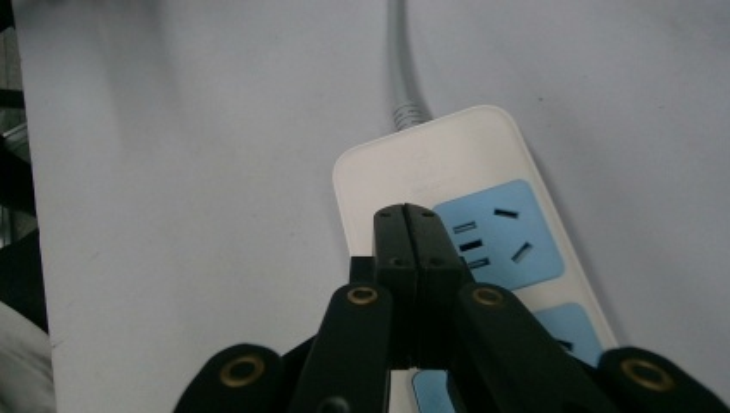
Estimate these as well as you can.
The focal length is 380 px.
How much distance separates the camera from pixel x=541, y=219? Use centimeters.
around 12.0 centimeters

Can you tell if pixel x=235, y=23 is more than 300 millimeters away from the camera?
nope

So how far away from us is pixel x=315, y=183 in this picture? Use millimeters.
around 177 millimeters

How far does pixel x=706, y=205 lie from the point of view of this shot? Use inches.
around 5.4 inches

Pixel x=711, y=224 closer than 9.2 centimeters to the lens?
nope

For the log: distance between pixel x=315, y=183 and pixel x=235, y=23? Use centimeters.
around 12.3 centimeters

